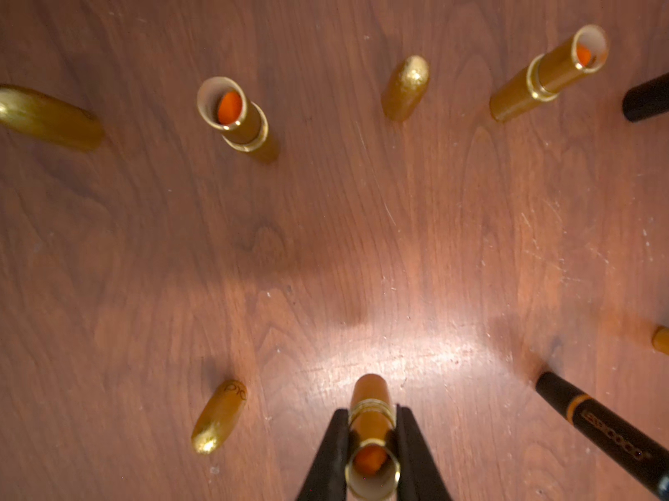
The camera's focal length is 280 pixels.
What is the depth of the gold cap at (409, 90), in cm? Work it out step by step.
Real size ≈ 1.8 cm
Edges: (390, 79), (422, 97)
Apparent size = √((422 − 390)² + (97 − 79)²) = 37 px
Distance from the camera = focal length × real size / apparent size = 280 × 1.8 / 37 = 13.6 cm
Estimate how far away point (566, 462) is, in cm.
21.3
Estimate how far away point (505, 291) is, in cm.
18.7
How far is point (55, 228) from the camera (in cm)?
14.7
